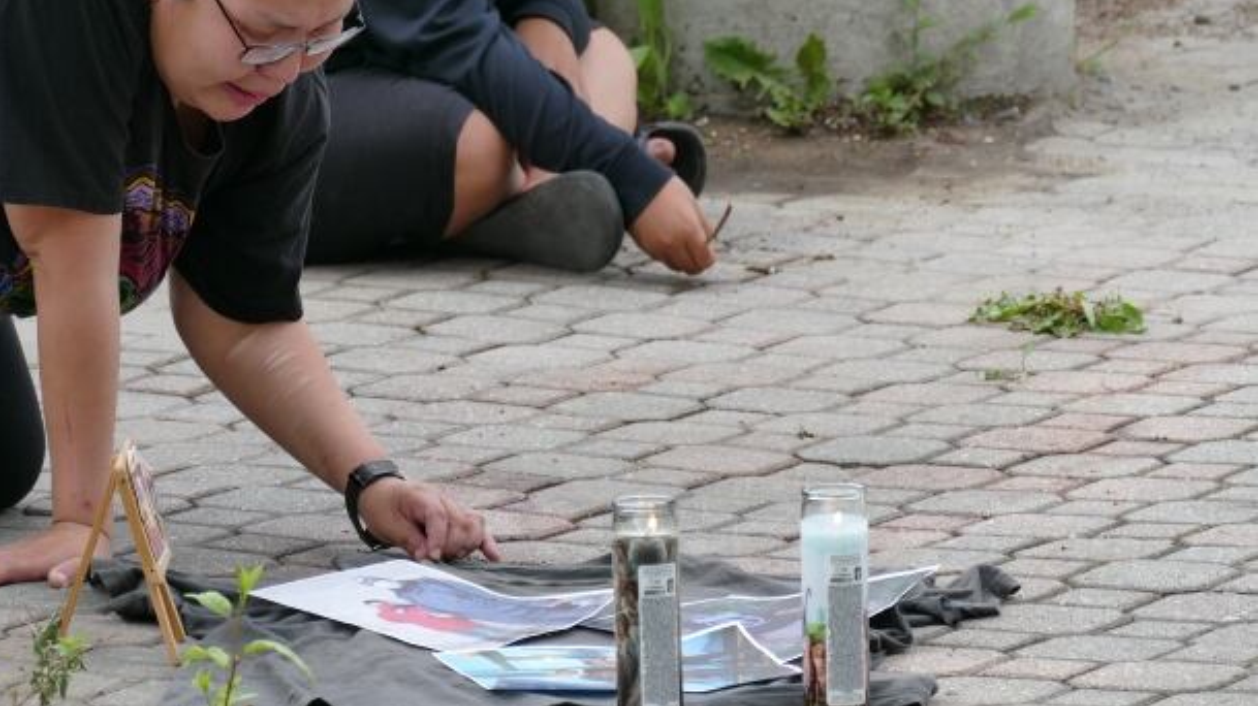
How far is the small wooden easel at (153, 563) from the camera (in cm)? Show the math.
Endpoints: (128, 444), (64, 635)
Actual span ~ 24.7 cm
Apparent span = sqrt((128 - 64)**2 + (635 - 444)**2) = 201 px
Focal length ~ 5280 px
Distance = focal length * actual span / apparent span = 5280 * 24.7 / 201 = 648.8 cm
